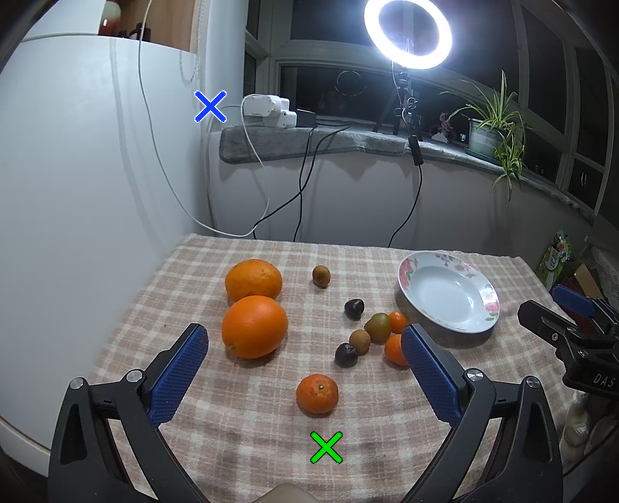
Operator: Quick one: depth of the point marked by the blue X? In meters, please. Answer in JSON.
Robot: {"estimate_m": 0.457}
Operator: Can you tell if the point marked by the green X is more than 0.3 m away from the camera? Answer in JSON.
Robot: {"estimate": false}
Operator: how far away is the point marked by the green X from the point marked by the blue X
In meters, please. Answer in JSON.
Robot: {"estimate_m": 0.659}
